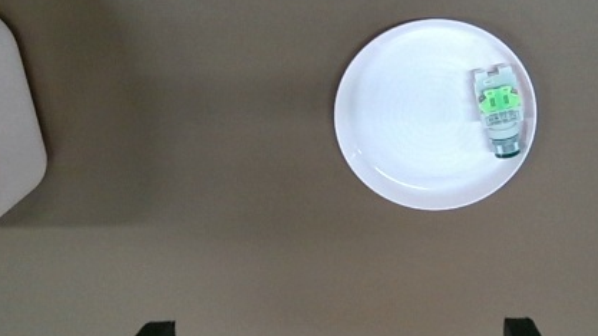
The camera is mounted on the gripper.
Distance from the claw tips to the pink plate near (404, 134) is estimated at 37.4 centimeters.
